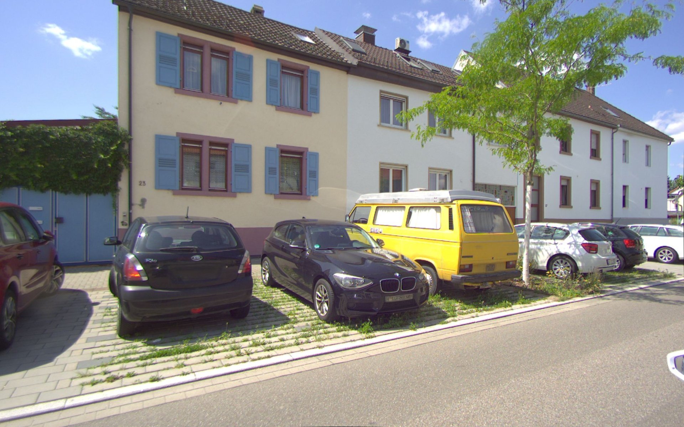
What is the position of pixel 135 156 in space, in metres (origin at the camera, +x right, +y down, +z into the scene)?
(-5.94, -1.65, 9.97)

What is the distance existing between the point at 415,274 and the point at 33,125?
9987 millimetres

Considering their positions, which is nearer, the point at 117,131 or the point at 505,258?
the point at 505,258

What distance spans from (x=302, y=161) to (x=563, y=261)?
862 cm

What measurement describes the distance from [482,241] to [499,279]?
881 mm

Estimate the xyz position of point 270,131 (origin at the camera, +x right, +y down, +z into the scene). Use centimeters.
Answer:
(-253, -278, 1204)

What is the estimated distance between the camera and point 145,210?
33.2ft

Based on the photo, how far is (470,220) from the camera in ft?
25.8

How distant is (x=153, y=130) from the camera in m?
10.2

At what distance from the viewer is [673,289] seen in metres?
7.81

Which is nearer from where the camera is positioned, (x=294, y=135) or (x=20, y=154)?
(x=20, y=154)

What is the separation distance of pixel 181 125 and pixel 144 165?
159cm

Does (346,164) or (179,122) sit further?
(346,164)

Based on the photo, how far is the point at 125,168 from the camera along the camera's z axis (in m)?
9.82

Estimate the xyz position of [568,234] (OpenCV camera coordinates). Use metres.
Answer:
(5.87, 0.46, 9.21)

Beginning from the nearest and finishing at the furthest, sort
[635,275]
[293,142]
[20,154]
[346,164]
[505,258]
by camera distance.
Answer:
[505,258]
[20,154]
[635,275]
[293,142]
[346,164]

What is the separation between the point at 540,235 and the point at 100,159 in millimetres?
12230

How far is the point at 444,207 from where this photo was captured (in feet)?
21.6

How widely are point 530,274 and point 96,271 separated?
10875 millimetres

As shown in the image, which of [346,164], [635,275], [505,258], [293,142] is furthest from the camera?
[346,164]

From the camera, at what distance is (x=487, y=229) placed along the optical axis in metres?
7.47

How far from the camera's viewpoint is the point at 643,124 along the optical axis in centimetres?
2761

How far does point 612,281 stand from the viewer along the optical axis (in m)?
8.57
